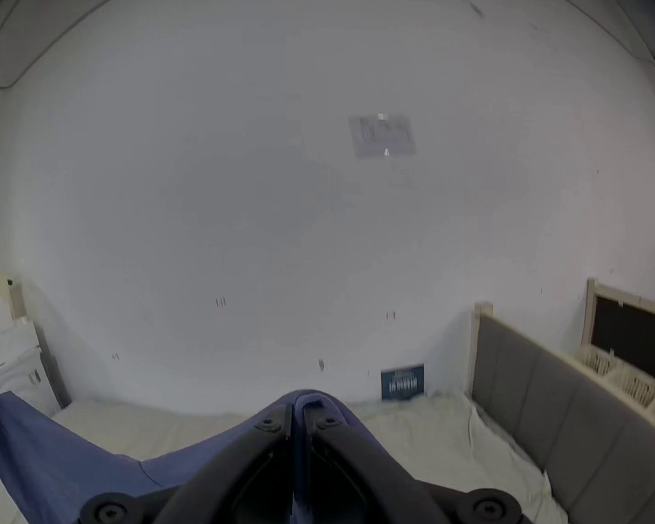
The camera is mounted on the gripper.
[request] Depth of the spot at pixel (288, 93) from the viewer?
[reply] 853 mm
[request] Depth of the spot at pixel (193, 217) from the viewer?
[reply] 879 mm
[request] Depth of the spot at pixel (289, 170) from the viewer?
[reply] 879 mm
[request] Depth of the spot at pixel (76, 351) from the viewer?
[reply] 906 mm
